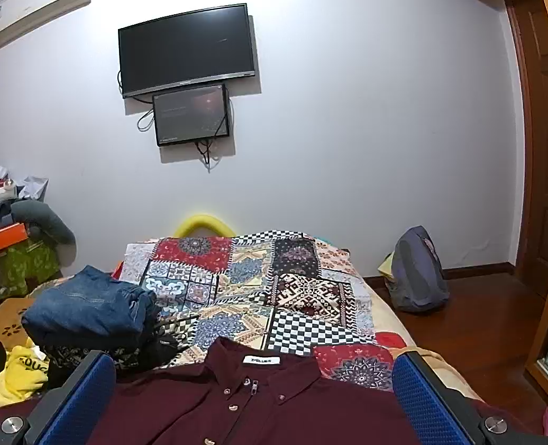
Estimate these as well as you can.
Query: Please report the distance between the lens and the point at (282, 58). I need it in meters. Return JSON.
Result: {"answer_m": 1.58}
Query: Can you tell how far the point at (162, 47) is from the camera, in meters? Return JSON.
Result: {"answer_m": 1.46}
Query: Compare the point at (109, 306) with the point at (294, 29): which one is closer to the camera? Return JSON.
Result: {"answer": "point at (109, 306)"}
Query: Are the camera and the point at (482, 393) separated by more than 0.7 meters? Return JSON.
Result: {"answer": true}
Query: Estimate depth: the point at (149, 138). I need it in meters. Return JSON.
Result: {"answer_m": 1.65}
